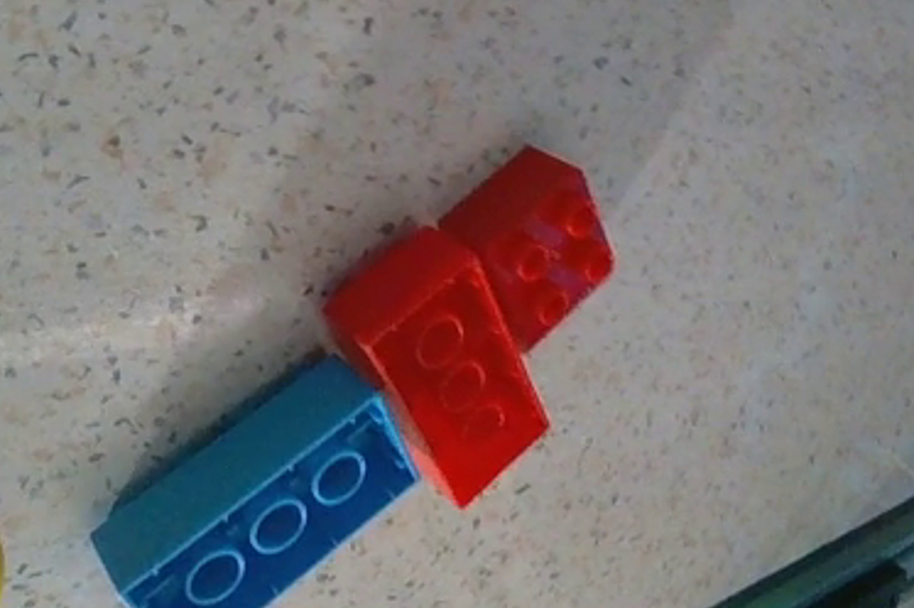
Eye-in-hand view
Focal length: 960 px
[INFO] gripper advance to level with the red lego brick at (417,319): 10 cm.
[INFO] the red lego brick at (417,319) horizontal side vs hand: Left.
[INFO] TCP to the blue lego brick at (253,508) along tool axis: 8 cm.
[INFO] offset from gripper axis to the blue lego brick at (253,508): Left: 4 cm / down: 8 cm.
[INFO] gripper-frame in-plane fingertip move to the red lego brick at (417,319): Left: 1 cm / down: 5 cm.
